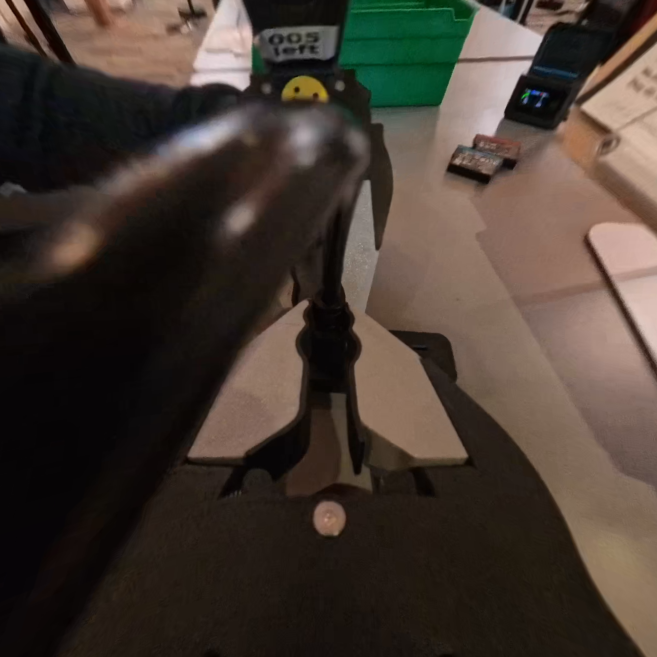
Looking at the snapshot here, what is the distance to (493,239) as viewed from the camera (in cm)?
26.8

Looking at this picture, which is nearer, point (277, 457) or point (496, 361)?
point (277, 457)

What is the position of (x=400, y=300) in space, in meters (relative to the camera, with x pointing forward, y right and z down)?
(0.228, 0.059, -0.023)

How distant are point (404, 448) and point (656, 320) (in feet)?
0.923

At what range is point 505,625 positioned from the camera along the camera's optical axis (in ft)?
0.127

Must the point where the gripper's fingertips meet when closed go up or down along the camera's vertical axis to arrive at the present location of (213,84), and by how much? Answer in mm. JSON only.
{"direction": "up", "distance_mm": 187}

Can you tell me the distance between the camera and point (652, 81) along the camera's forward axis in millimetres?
175

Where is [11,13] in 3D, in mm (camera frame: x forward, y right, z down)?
(2507, -2884, -2868)

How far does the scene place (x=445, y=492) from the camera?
0.057m

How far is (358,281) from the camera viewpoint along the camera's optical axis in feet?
0.528

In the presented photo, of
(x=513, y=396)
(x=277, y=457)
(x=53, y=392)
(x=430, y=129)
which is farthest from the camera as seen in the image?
(x=430, y=129)

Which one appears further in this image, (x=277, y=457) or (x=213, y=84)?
(x=213, y=84)

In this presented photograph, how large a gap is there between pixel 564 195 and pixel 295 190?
0.394m

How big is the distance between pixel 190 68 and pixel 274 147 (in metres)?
3.842

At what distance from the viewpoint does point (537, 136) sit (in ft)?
1.246

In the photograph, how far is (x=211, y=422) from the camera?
72 millimetres

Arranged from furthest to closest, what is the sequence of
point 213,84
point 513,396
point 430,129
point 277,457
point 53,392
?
point 430,129 > point 213,84 > point 513,396 > point 277,457 > point 53,392

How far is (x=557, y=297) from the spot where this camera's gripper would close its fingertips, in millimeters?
207

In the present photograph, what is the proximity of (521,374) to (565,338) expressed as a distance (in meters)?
0.053

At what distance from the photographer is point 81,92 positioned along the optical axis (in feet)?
0.753

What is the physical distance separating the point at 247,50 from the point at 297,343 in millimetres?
770

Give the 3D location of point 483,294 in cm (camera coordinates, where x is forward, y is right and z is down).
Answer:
(23.2, 13.0, -2.9)

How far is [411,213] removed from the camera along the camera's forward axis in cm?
29.0

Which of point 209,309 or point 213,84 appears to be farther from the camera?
point 213,84

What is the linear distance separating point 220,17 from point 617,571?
1.200 meters

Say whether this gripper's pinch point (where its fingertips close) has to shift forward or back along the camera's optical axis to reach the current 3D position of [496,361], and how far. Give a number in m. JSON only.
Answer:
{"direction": "forward", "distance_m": 0.046}

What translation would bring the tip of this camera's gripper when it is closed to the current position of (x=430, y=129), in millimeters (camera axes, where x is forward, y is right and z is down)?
(238, 146, -268)
